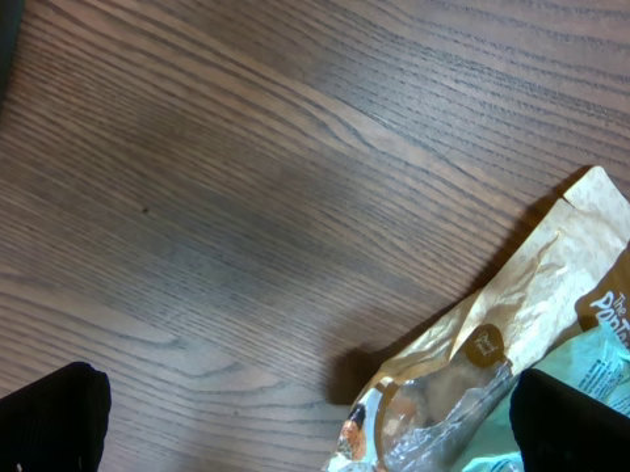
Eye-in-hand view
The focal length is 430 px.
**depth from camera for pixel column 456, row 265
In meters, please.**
About 0.246 m

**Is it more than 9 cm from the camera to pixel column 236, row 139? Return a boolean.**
True

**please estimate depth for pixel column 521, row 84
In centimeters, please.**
About 21.9 cm

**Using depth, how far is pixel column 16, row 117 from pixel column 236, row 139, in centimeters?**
About 11.5 cm

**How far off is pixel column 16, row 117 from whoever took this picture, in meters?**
About 0.216 m

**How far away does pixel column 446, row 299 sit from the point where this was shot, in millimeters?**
About 251 mm

